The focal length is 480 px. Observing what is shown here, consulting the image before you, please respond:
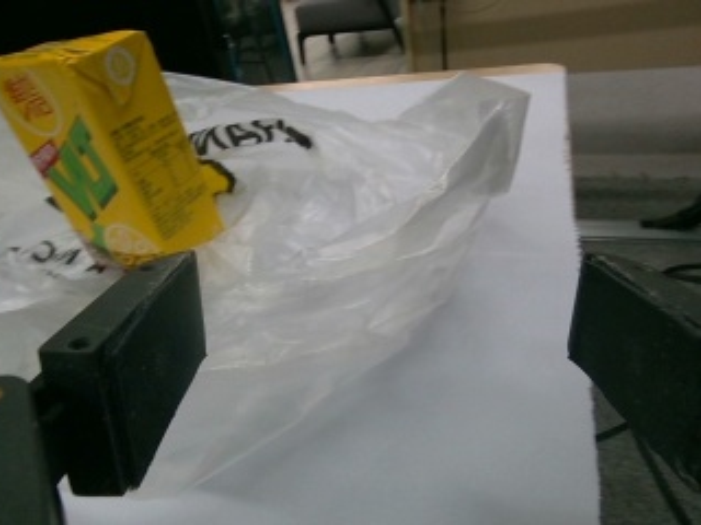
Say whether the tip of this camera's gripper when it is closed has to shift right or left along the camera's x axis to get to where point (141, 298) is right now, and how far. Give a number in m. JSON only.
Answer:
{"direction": "left", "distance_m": 0.045}

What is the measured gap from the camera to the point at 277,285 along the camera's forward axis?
0.204m

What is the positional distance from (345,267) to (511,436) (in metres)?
0.091

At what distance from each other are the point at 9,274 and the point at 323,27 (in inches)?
107.72

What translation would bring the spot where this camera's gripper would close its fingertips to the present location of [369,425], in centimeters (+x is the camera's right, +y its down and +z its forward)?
(-0.4, 5.3, 6.0)

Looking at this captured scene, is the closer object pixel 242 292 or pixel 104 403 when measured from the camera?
pixel 104 403

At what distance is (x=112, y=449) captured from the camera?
0.067 m

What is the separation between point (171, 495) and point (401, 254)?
0.402ft

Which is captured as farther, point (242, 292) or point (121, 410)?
point (242, 292)

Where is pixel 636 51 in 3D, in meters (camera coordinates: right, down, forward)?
(0.873, -0.645, 1.423)

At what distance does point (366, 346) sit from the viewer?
0.190m

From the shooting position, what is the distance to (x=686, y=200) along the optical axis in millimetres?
1563

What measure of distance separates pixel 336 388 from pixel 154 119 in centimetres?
14.0

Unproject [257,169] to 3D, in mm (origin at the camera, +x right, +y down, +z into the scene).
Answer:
(-57, -57, 295)

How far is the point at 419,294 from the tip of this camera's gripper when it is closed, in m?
0.094

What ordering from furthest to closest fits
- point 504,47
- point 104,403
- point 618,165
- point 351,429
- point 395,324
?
point 618,165, point 504,47, point 395,324, point 351,429, point 104,403

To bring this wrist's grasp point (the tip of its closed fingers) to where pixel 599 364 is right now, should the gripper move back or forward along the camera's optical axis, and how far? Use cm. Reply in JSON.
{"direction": "back", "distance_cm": 2.4}

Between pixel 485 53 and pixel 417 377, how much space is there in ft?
5.498

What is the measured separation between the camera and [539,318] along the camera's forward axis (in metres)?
0.198

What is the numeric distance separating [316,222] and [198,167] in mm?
64

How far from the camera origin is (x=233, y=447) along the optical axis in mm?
168

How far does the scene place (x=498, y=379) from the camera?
0.178 metres

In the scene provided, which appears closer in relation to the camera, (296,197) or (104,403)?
(104,403)

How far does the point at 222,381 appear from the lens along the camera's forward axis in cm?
17.3

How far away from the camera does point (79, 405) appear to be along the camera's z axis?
0.215 ft

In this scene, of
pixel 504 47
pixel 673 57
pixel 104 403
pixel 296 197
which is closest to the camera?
pixel 104 403

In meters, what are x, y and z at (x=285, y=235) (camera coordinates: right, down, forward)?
(-0.033, -0.014, 0.244)
